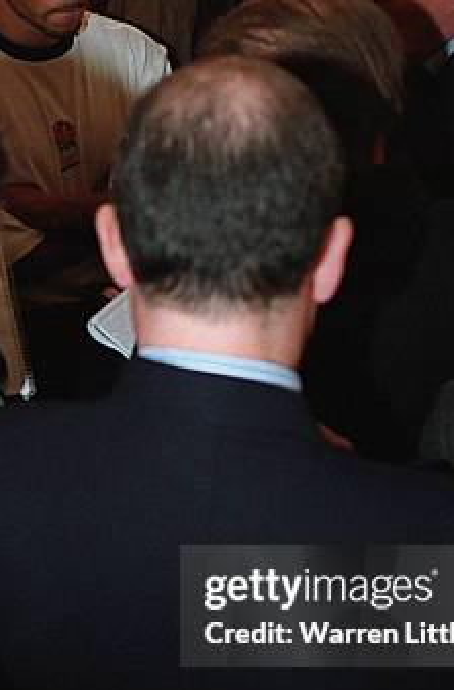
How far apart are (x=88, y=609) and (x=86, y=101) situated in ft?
5.67

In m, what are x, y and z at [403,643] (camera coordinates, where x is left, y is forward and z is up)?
(-0.13, 0.94, -0.22)

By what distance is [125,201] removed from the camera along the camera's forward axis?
0.95 metres

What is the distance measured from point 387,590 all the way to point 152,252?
0.29 metres

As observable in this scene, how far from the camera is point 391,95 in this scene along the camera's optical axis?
1.40 meters

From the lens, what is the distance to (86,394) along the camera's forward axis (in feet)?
4.99

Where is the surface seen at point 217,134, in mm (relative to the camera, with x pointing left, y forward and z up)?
(6, 922, 146)

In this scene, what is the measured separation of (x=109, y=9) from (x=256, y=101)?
2395 millimetres

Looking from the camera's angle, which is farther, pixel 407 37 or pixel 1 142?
pixel 407 37

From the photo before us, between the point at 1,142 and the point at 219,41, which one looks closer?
the point at 1,142

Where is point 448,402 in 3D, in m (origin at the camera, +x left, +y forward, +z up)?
(-0.19, 1.15, -0.05)

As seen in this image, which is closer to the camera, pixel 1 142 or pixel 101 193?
pixel 1 142

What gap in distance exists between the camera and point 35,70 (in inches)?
98.8

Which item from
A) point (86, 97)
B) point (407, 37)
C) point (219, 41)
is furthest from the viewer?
point (86, 97)

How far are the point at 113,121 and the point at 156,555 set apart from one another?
174cm

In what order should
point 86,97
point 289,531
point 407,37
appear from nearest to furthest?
point 289,531
point 407,37
point 86,97

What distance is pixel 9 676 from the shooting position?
1.03 m

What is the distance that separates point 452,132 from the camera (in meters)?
1.99

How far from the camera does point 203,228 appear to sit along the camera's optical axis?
2.99 feet

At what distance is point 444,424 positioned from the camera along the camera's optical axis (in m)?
1.14

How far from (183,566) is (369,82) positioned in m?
0.67

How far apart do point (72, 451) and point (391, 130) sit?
65cm

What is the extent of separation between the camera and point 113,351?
149 centimetres
